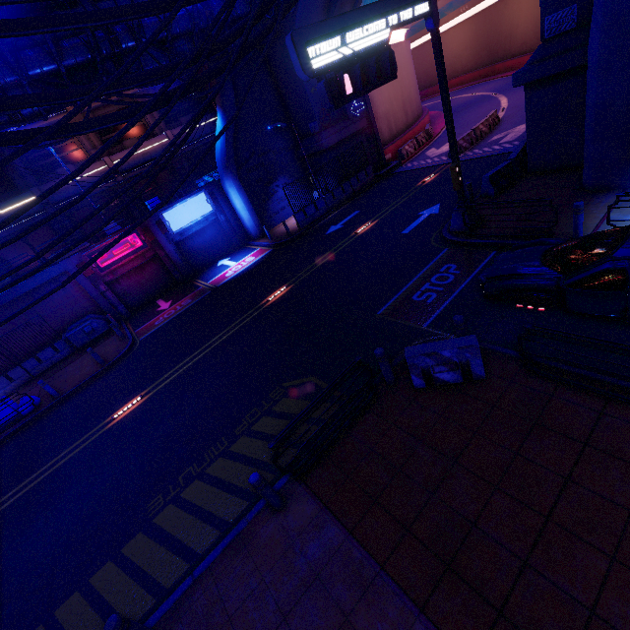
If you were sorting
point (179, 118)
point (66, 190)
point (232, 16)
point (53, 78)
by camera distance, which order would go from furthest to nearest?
1. point (179, 118)
2. point (66, 190)
3. point (232, 16)
4. point (53, 78)

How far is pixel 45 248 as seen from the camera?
248 centimetres

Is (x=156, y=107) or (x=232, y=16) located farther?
(x=232, y=16)

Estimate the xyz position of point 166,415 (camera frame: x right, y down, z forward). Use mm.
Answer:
(-4935, 3361, 10492)

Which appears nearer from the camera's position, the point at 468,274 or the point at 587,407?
the point at 587,407

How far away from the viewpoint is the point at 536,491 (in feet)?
15.6

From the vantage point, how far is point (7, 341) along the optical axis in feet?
58.1

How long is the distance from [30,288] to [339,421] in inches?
798

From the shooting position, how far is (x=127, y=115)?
329 cm

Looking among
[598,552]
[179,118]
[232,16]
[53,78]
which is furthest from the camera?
[179,118]

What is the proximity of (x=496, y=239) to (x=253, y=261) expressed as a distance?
13934 millimetres

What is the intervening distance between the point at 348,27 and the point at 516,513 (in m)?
10.3

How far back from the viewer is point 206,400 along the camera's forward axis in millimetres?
10320

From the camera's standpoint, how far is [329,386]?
21.2 ft

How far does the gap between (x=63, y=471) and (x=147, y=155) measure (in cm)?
2282

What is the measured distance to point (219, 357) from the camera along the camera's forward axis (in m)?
12.2

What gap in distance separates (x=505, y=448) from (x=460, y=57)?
205 ft

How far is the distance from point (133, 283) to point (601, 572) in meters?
24.6

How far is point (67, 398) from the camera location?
48.6 feet

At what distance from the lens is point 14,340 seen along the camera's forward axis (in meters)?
17.9

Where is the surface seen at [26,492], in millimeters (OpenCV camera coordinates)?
(-9358, 5755, 10203)

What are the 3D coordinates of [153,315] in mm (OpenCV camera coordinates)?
(-10064, 31, 19578)
